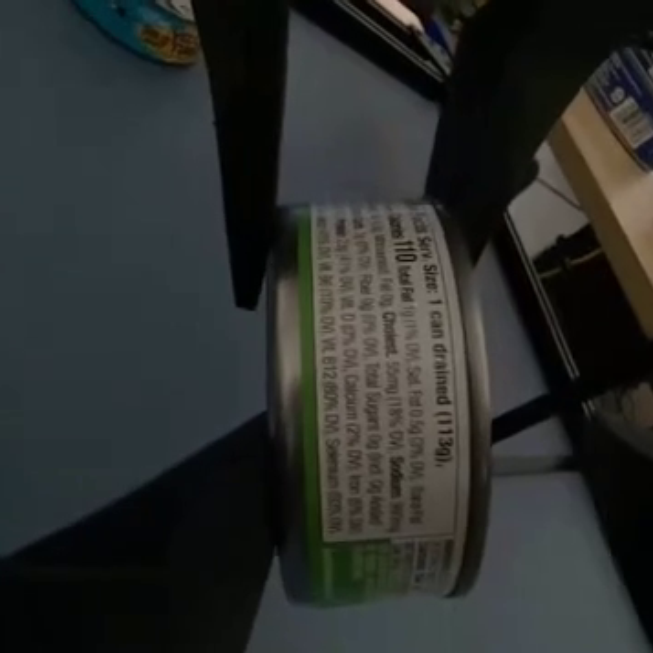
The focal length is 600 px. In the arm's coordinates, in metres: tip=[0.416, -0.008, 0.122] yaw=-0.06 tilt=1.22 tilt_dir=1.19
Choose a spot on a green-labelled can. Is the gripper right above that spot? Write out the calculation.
Green-labelled can: at (381, 419)
Where the gripper would land: (131, 610)
Error right in the image ~ -0.020 m (measured parallel to the ground, though from here the point appears right of the landing spot)
Error up in the image ~ -0.008 m (measured parallel to the ground, though from here the point appears above the landing spot)
Image right, in the arm's axes = (cos(yaw), sin(yaw)) = (cos(-0.06), sin(-0.06)) = (0.998, -0.060)
Image up, in the arm's axes = (-sin(yaw), cos(yaw)) = (0.060, 0.998)
Move = error right * image right + error up * image up = -0.020 * (0.998, -0.060) + (-0.008) * (0.060, 0.998) = (-0.020, -0.007) m
Target = tip + move = (0.416, -0.008) + (-0.020, -0.007) = (0.396, -0.015) m
Distance to move = sqrt((-0.020)**2 + (-0.007)**2) = 0.021 m
Lined up (within 0.02 m)? 0.021 >= 0.02, so no
